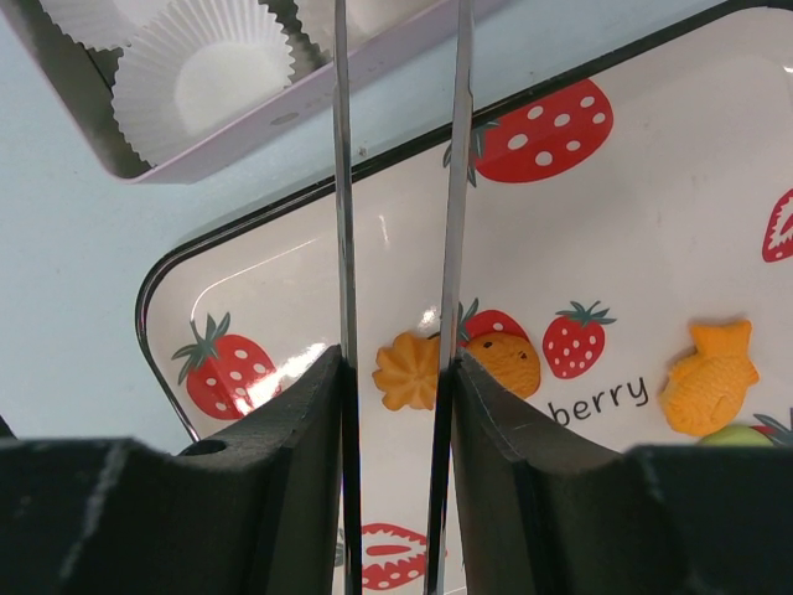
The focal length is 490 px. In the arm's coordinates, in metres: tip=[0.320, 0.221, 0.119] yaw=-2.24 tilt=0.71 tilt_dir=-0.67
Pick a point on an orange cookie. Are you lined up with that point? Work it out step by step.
Orange cookie: pixel (508, 356)
Going straight down, the gripper lands at: (399, 298)
Error right in the image ≈ 0.055 m
Error up in the image ≈ -0.029 m
Image right, in the arm's axes = (cos(yaw), sin(yaw)) = (cos(-2.24), sin(-2.24)) = (-0.620, -0.784)
Image up, in the arm's axes = (-sin(yaw), cos(yaw)) = (0.784, -0.620)
Move = error right × image right + error up × image up = 0.055 × (-0.620, -0.784) + (-0.029) × (0.784, -0.620) = (-0.057, -0.025) m
New position = tip + move = (0.320, 0.221) + (-0.057, -0.025) = (0.263, 0.196) m
Distance to move = √((-0.057)² + (-0.025)²) = 0.062 m
Lined up (within 0.02 m)? 0.062 ≥ 0.02, so no
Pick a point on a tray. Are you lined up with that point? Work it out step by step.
Tray: pixel (646, 207)
Going straight down, the gripper lands at: (399, 298)
Error right in the image ≈ 0.121 m
Error up in the image ≈ 0.046 m
Image right, in the arm's axes = (cos(yaw), sin(yaw)) = (cos(-2.24), sin(-2.24)) = (-0.620, -0.784)
Image up, in the arm's axes = (-sin(yaw), cos(yaw)) = (0.784, -0.620)
Move = error right × image right + error up × image up = 0.121 × (-0.620, -0.784) + 0.046 × (0.784, -0.620) = (-0.039, -0.123) m
New position = tip + move = (0.320, 0.221) + (-0.039, -0.123) = (0.281, 0.098) m
Distance to move = √((-0.039)² + (-0.123)²) = 0.129 m
Lined up (within 0.02 m)? 0.129 ≥ 0.02, so no
